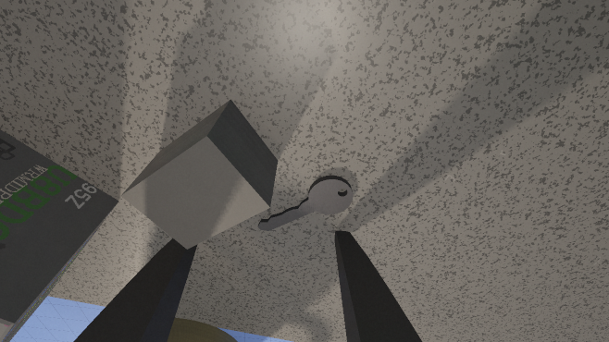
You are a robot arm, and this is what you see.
the box @ (x=10, y=238) lateral side relative to the gripper = left
left/right shift for the block @ (x=206, y=178) = left: 13 mm
the key camera distance = 119 mm
gripper lateral delta to pixel (x=122, y=222) = left: 71 mm
